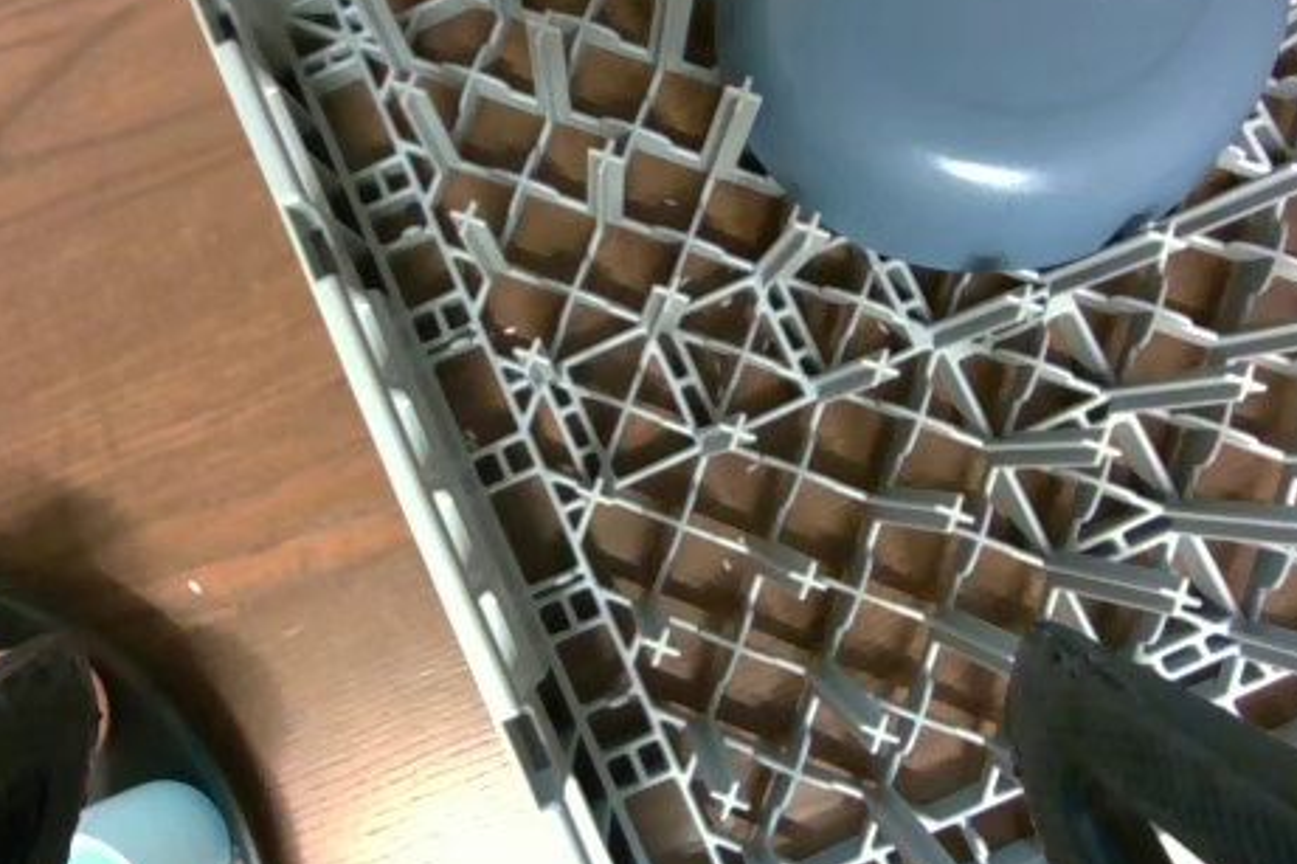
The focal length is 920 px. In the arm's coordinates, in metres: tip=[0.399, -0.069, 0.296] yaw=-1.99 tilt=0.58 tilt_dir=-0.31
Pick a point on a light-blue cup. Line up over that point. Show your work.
Light-blue cup: pixel (153, 828)
Spot straight below the gripper: (592, 553)
Error right in the picture ≈ -0.161 m
Error up in the picture ≈ -0.101 m
Picture right, in the arm's axes = (cos(yaw), sin(yaw)) = (cos(-1.99), sin(-1.99)) = (-0.407, -0.913)
Picture up, in the arm's axes = (-sin(yaw), cos(yaw)) = (0.913, -0.407)
Move = error right × picture right + error up × picture up = -0.161 × (-0.407, -0.913) + (-0.101) × (0.913, -0.407) = (-0.027, 0.188) m
Target = tip + move = (0.399, -0.069) + (-0.027, 0.188) = (0.372, 0.119) m
Distance to move = √((-0.027)² + 0.188²) = 0.190 m
Lined up already (within 0.02 m)? 0.190 ≥ 0.02, so no
